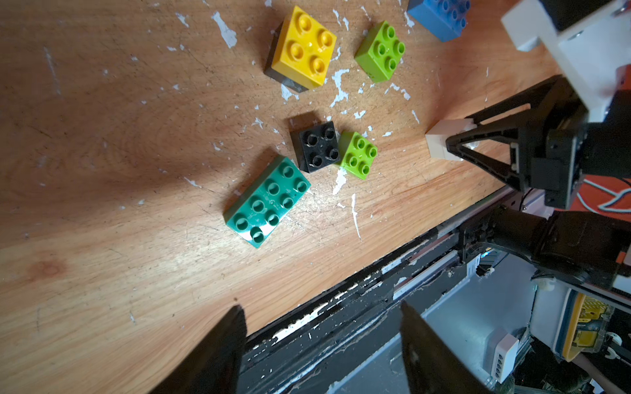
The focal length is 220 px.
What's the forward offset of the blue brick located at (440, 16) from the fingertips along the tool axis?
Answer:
Counting only the direction the gripper points, the blue brick located at (440, 16) is ahead of the jaw tips by 20.0 centimetres.
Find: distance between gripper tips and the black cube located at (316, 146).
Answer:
From the fingertips, the distance to the black cube located at (316, 146) comes to 11.7 centimetres.
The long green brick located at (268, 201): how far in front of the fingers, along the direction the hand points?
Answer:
The along-axis distance from the fingertips to the long green brick located at (268, 201) works out to 8.5 centimetres.
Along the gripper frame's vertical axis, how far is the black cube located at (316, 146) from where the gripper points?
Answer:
The TCP, moving up or down in the gripper frame to center on the black cube located at (316, 146), needs to go 3.8 centimetres up.
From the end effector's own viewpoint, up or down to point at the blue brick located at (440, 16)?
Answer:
In the camera picture, the vertical way to aim at the blue brick located at (440, 16) is up.
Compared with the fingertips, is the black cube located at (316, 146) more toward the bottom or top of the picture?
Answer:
The black cube located at (316, 146) is closer to the top edge than the fingertips.
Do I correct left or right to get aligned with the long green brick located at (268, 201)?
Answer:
To line up with the long green brick located at (268, 201), the gripper must shift left.
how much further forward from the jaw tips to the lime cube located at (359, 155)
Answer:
The forward distance from the fingertips along the gripper's axis to the lime cube located at (359, 155) is 13.0 centimetres.
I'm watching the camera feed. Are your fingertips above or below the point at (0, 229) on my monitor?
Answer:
In the picture, the fingertips are below the point at (0, 229).
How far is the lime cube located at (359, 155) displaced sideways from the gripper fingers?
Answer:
The horizontal offset in the image from the tool tip to the lime cube located at (359, 155) is 3.6 centimetres to the right.
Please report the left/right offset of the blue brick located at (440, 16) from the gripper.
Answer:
Measured sideways from the fingers, the position of the blue brick located at (440, 16) is 11.7 centimetres to the right.
